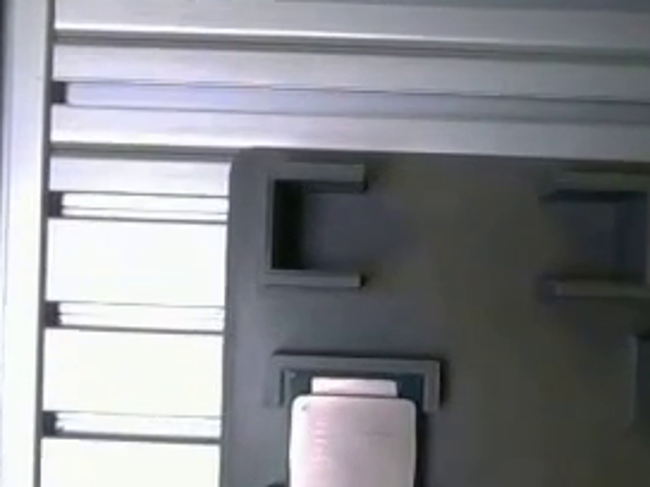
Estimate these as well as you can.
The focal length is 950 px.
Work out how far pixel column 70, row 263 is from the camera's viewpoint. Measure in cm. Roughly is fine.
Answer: 34 centimetres
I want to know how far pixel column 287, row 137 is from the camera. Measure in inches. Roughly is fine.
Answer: 13 inches
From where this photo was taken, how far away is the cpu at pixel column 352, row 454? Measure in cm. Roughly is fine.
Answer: 31 centimetres
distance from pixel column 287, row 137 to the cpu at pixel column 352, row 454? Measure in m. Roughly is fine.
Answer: 0.11 metres
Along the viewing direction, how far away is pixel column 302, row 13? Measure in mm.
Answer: 341 millimetres
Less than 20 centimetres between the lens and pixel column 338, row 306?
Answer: no
